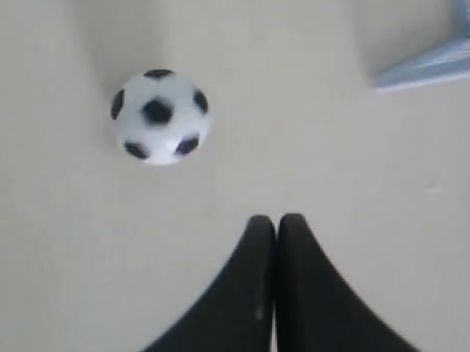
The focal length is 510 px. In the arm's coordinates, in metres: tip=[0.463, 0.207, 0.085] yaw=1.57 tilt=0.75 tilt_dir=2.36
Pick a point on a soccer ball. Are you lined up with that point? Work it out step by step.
Soccer ball: at (159, 112)
Spot straight below the gripper: (146, 228)
Error right in the picture ≈ 0.000 m
Error up in the picture ≈ 0.042 m
Picture right, in the arm's axes = (cos(yaw), sin(yaw)) = (cos(1.57), sin(1.57)) = (0.001, 1.000)
Picture up, in the arm's axes = (-sin(yaw), cos(yaw)) = (-1.000, 0.001)
Move = error right × picture right + error up × picture up = 0.000 × (0.001, 1.000) + 0.042 × (-1.000, 0.001) = (-0.042, 0.000) m
New position = tip + move = (0.463, 0.207) + (-0.042, 0.000) = (0.421, 0.207) m
Distance to move = √((-0.042)² + 0.000²) = 0.042 m
Lined up (within 0.02 m)? 0.042 ≥ 0.02, so no
